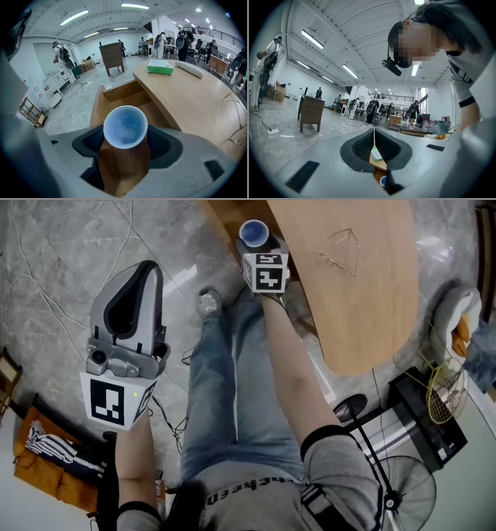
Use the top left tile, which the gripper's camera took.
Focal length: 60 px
**Question:** Is the spot at pixel [167, 90] farther from the camera than the spot at pixel [159, 82], or is it the other way around?
**Answer:** The spot at pixel [159, 82].

**Question:** Determine whether the spot at pixel [71, 85] or the spot at pixel [122, 94] is closer to the camera.
**Answer:** The spot at pixel [122, 94].

**Question:** The spot at pixel [159, 82] is how far from the spot at pixel [143, 54]? Round it.
**Answer:** 578 centimeters.

**Question:** Determine whether the spot at pixel [136, 62] is located at a distance greater than 100 centimeters from the camera. Reply YES or NO.
**Answer:** YES.

